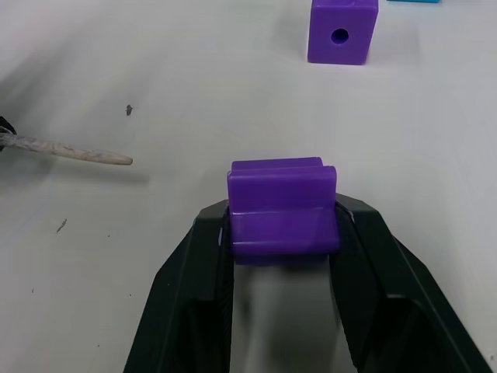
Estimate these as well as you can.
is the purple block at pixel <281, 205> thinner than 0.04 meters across Yes
